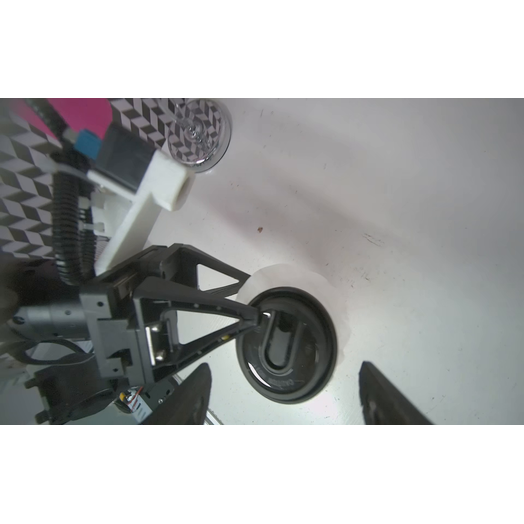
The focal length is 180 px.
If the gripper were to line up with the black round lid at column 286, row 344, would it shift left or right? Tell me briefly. Right, judging by the image.
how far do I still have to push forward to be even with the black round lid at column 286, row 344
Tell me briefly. That'd be 0.043 m.
